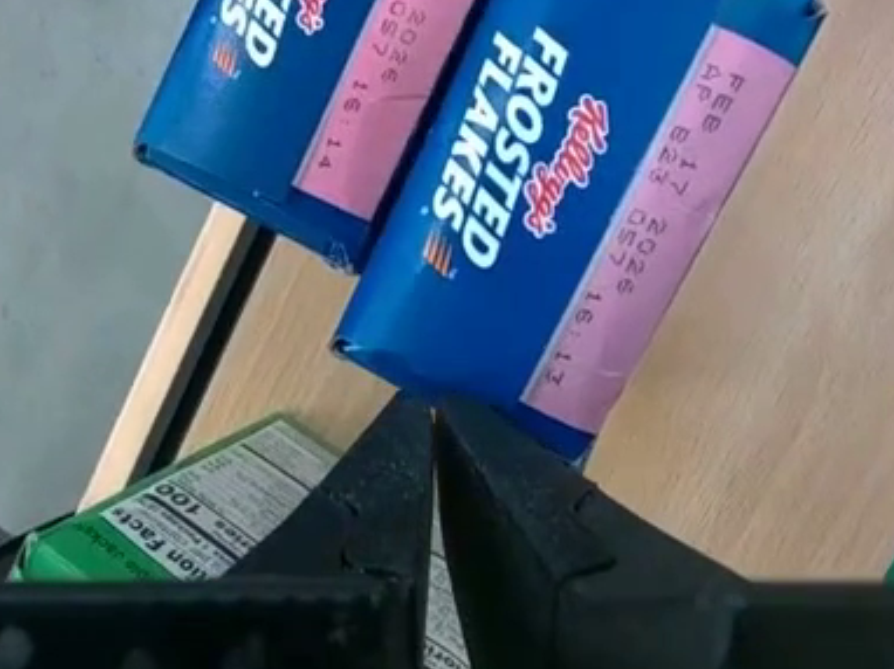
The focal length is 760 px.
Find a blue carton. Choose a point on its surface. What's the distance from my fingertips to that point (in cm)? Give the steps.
Where the fingertips would meet: pixel (435, 422), depth ≈ 11.0 cm
Blue carton: pixel (635, 45), depth ≈ 9.5 cm
Ahead = object depth - fingertip depth = 9.5 - 11.0 = -1.5 cm
Right of the fingertips ≈ 2.4 cm
Down from the fingertips ≈ -5.0 cm
Straight-line distance = √(ahead² + right² + down²) = √((-1.5)² + 2.4² + (-5.0)²) = 5.7 cm
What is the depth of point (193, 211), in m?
1.194
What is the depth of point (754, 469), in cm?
20.6
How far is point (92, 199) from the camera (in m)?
1.239
